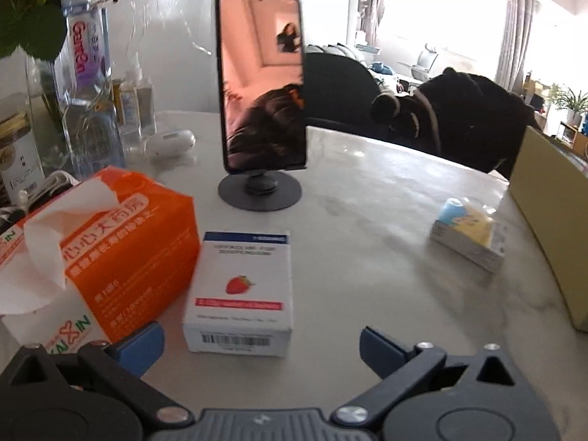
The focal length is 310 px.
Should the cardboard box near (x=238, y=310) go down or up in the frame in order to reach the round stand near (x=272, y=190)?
Up.
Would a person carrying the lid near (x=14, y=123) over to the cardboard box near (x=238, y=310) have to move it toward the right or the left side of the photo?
Right.
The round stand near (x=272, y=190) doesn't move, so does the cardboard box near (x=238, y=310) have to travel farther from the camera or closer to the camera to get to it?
Farther.
